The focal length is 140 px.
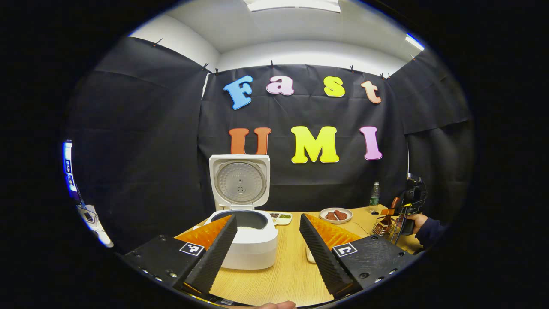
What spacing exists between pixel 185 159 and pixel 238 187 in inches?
21.24

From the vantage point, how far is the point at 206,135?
905 millimetres

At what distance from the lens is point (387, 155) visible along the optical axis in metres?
0.757

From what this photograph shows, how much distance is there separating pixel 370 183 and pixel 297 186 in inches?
21.85

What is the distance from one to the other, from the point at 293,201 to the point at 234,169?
544mm

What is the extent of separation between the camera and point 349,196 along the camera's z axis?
2.670ft

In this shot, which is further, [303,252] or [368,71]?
[368,71]

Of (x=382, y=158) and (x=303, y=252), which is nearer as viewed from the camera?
(x=303, y=252)

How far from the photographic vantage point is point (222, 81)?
0.973 m

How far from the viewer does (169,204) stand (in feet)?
1.983

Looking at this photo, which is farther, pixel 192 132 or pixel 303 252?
pixel 192 132

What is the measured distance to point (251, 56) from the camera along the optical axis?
0.984 meters

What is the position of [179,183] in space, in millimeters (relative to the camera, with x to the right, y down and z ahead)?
(-599, 194, 705)

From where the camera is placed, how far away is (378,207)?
61.9cm

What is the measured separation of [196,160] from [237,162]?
1.857ft

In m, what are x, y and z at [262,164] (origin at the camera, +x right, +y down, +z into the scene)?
(-0.039, 0.032, 0.481)

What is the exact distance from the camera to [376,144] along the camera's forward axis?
0.805 metres
